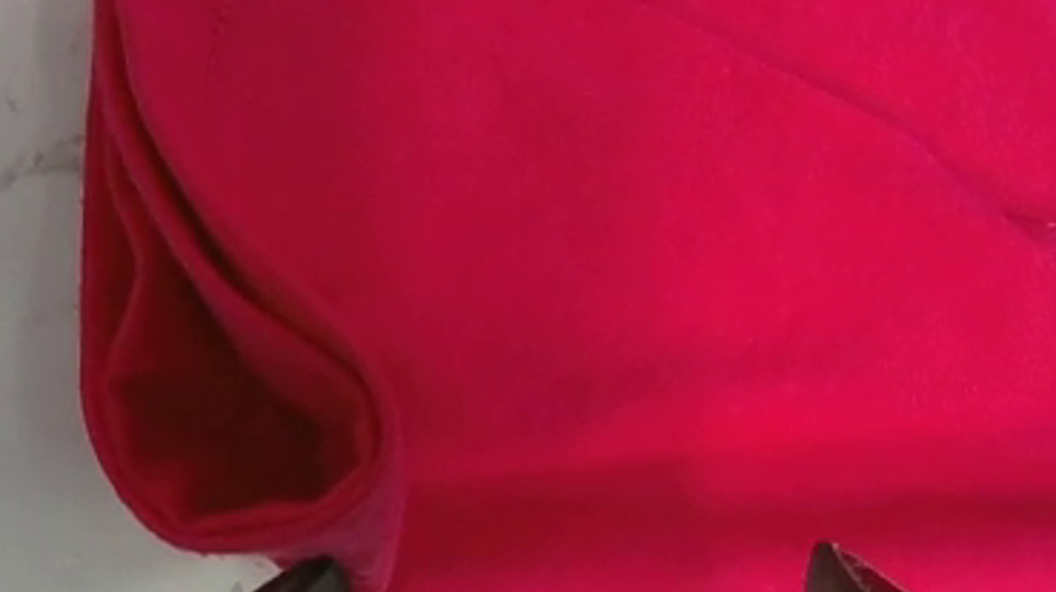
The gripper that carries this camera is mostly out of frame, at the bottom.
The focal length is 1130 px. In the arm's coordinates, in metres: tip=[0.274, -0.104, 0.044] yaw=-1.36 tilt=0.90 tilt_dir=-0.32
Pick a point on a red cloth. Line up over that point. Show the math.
Red cloth: pixel (653, 175)
Spot straight below the gripper: (463, 540)
Error right in the picture ≈ 0.035 m
Error up in the picture ≈ 0.057 m
Picture right, in the arm's axes = (cos(yaw), sin(yaw)) = (cos(-1.36), sin(-1.36)) = (0.209, -0.978)
Picture up, in the arm's axes = (-sin(yaw), cos(yaw)) = (0.978, 0.209)
Move = error right × picture right + error up × picture up = 0.035 × (0.209, -0.978) + 0.057 × (0.978, 0.209) = (0.063, -0.022) m
Target = tip + move = (0.274, -0.104) + (0.063, -0.022) = (0.337, -0.126) m
Distance to move = √(0.063² + (-0.022)²) = 0.067 m
Lined up before the move (within 0.02 m)? 0.067 ≥ 0.02, so no
